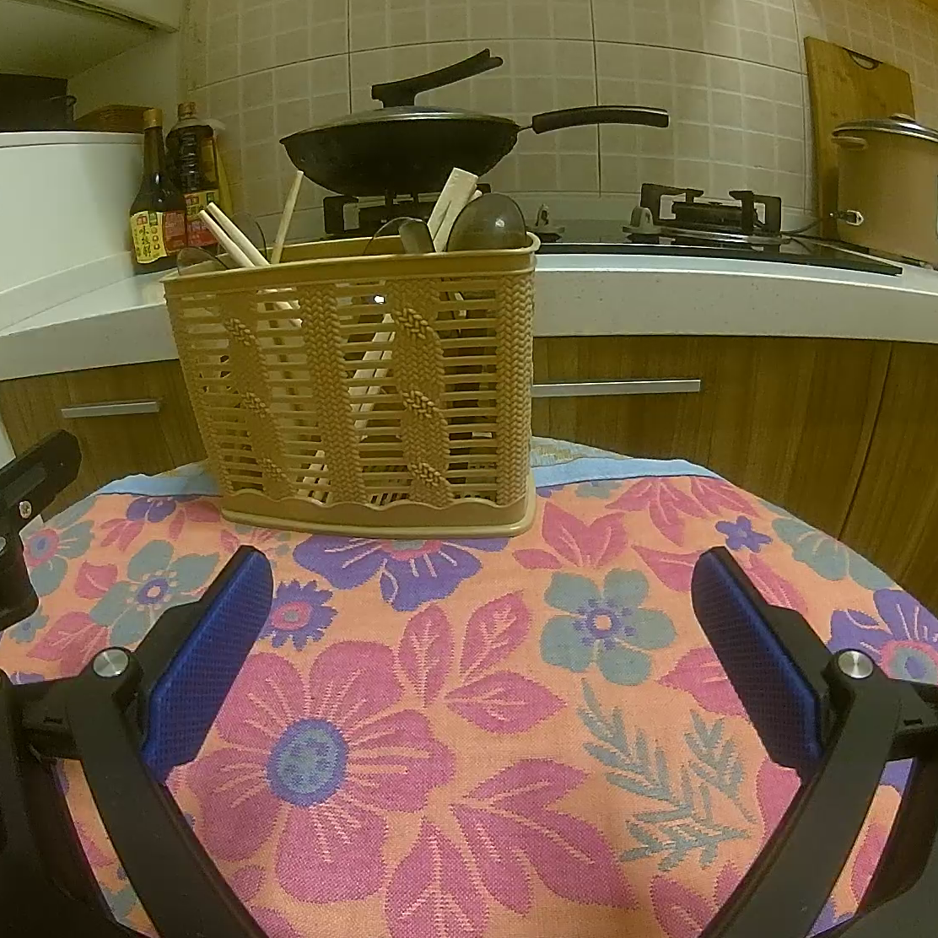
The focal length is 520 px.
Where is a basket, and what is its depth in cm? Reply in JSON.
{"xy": [359, 392], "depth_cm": 23.3}
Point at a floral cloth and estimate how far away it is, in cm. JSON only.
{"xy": [481, 746], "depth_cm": 15.7}
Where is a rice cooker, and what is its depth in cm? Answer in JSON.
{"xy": [908, 209], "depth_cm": 56.7}
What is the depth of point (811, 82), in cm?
73.8
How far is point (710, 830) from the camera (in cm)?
11.6
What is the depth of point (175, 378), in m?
0.406
